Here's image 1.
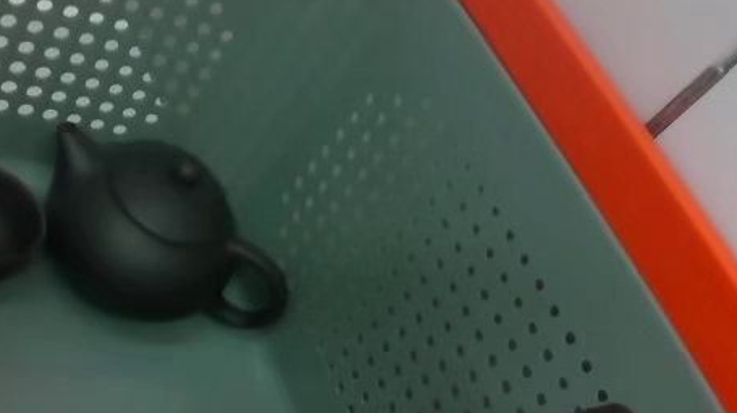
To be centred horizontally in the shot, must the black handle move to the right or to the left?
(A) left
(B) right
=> (B) right
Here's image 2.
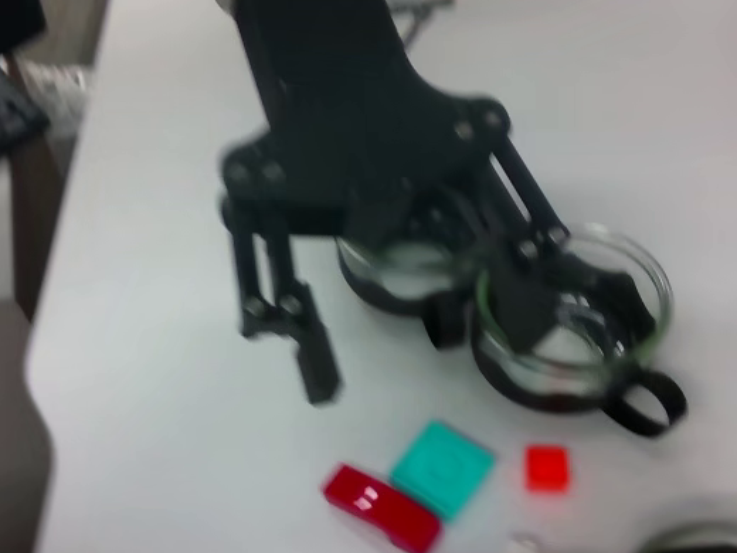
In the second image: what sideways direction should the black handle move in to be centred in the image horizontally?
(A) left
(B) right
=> (A) left
